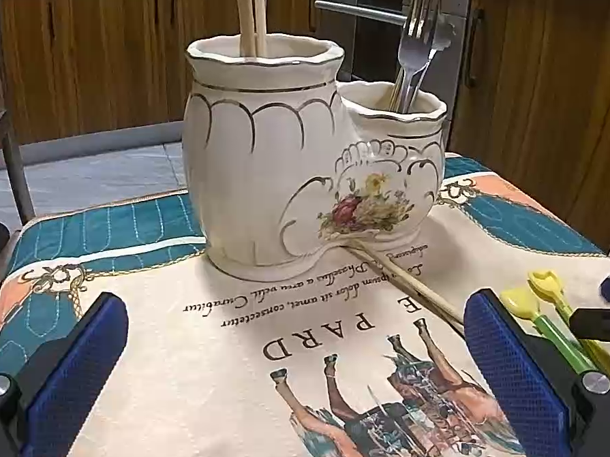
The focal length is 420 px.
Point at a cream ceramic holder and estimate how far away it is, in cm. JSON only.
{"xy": [297, 171], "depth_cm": 21.0}
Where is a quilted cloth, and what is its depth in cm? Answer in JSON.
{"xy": [228, 449], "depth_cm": 14.8}
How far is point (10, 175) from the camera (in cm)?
73.5
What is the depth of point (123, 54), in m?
1.44
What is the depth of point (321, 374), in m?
0.19
